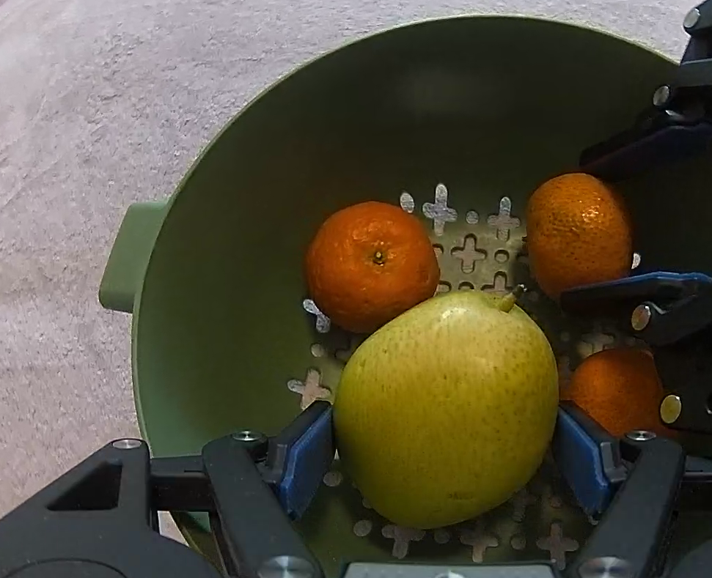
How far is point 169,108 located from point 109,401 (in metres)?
0.152

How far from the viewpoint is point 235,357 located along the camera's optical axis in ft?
0.558

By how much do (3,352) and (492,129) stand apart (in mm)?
243

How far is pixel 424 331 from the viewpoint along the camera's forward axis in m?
0.127

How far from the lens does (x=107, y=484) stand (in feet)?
0.286

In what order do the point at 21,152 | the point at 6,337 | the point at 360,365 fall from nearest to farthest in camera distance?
1. the point at 360,365
2. the point at 6,337
3. the point at 21,152

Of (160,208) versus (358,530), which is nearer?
(160,208)

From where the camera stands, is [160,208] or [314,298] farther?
[314,298]

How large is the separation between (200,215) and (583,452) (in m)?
0.119

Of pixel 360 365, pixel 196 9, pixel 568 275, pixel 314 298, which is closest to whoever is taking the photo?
pixel 360 365

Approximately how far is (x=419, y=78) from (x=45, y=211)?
20.5 centimetres

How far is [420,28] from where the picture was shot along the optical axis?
160mm

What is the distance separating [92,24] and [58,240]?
18.0 cm

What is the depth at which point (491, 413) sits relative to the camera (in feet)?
0.386

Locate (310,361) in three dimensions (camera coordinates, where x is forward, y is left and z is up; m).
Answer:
(0.204, 0.017, -0.027)

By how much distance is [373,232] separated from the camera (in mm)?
183

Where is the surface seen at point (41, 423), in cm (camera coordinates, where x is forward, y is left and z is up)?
(20.9, 14.2, -5.8)

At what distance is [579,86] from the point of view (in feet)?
0.540

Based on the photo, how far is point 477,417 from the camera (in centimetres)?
11.8

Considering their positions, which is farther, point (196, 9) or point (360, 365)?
point (196, 9)

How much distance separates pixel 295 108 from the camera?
0.165 m

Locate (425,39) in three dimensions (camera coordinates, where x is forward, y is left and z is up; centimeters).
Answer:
(16.3, -2.0, 8.0)

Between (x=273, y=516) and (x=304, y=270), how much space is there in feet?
0.399
